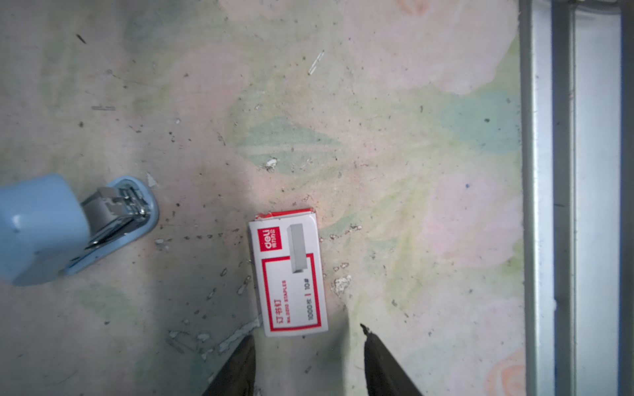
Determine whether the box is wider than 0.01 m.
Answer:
yep
